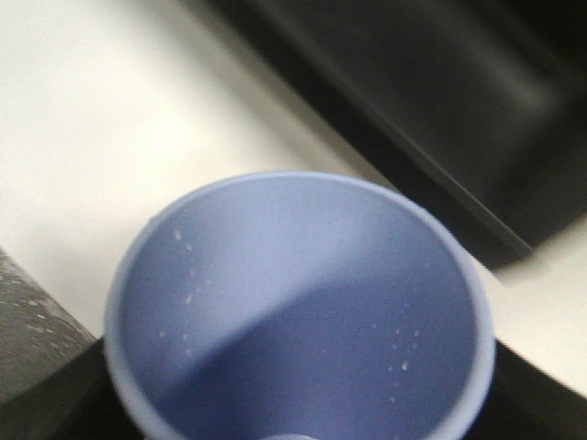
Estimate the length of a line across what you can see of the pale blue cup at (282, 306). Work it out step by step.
True span ~ 8.1 cm
Opposite edges: (106, 306), (488, 306)
Span in the image = 488 - 106 = 382 px
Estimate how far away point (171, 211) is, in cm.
11.3
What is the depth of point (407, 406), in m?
0.067
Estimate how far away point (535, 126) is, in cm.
23.4
